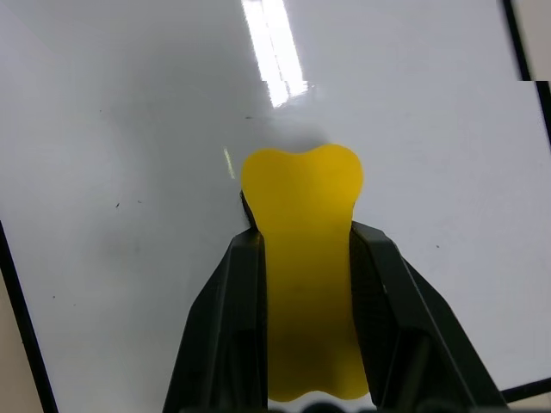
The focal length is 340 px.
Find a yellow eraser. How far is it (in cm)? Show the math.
Location: (303, 259)
Endpoints: (301, 153), (307, 393)
Size in pixels = √((307 − 301)² + (393 − 153)²) = 240 px
Real size ≈ 6.1 cm
Distance from the camera = focal length × real size / size in pixels = 340 × 6.1 / 240 = 8.6 cm
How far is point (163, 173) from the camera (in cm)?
11.3
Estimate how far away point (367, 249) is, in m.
0.08
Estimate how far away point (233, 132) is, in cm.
11.4
